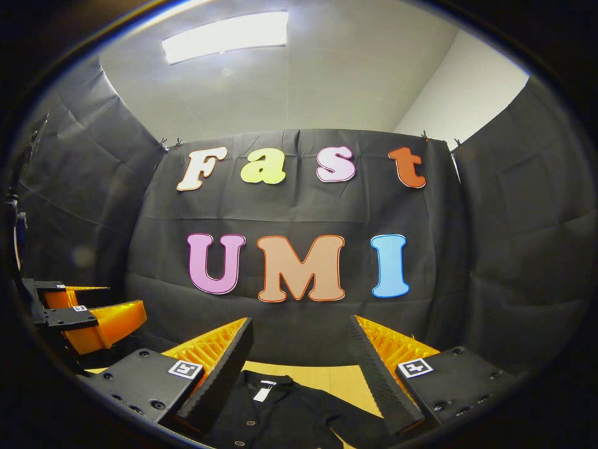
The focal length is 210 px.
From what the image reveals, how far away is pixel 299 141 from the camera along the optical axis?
3.565ft

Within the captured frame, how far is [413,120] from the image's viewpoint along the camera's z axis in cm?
179.3

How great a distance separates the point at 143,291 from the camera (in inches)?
30.30

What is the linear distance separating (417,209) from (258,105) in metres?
1.996

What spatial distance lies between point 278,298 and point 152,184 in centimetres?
107.1

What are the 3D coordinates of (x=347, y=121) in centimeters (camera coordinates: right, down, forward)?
(59.3, -145.1, 218.3)

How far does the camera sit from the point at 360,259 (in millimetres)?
793

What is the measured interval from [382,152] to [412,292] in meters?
0.827

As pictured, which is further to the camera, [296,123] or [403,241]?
[296,123]

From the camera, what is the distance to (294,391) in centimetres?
43.7

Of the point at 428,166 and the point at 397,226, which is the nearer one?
the point at 397,226

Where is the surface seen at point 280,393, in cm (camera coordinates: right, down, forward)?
(-5.8, 58.1, 41.8)

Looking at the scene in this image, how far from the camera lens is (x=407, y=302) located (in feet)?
2.314

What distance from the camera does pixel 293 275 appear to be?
0.780 m

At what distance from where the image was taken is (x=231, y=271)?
0.806m

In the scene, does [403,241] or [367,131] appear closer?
[403,241]

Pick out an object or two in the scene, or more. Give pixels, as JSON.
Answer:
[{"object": "garment", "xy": [283, 411]}]

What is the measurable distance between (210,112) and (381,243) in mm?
2288
